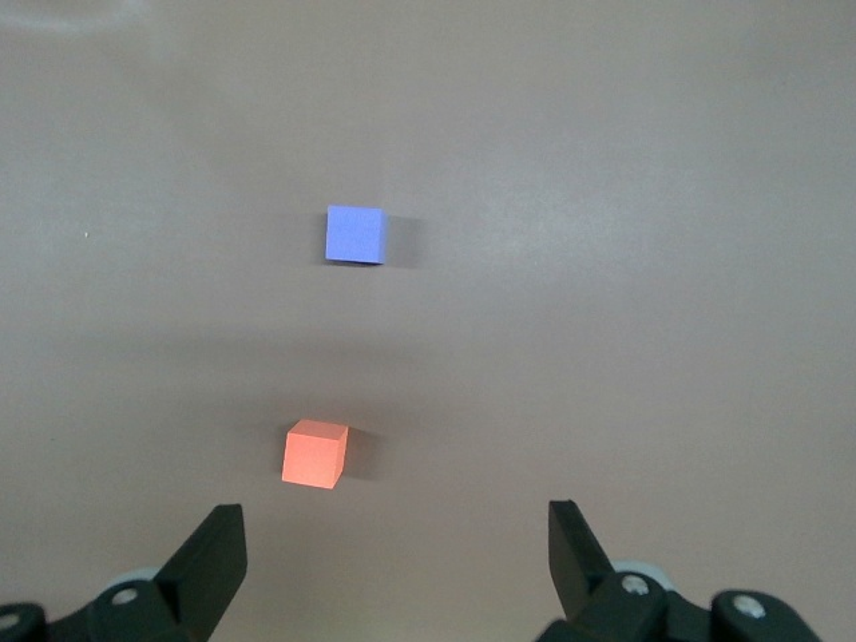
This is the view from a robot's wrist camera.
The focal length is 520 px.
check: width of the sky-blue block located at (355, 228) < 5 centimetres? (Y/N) N.
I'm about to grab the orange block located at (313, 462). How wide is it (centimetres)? 6.9 centimetres.
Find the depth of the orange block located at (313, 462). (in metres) 0.607 metres.
